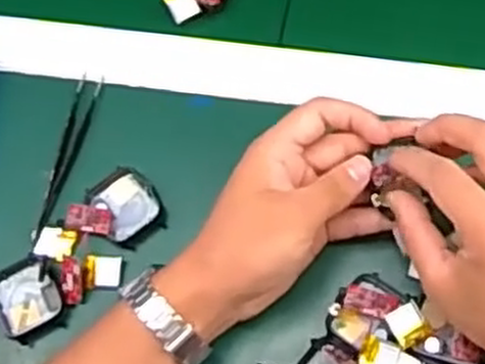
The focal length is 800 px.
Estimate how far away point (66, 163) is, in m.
0.507
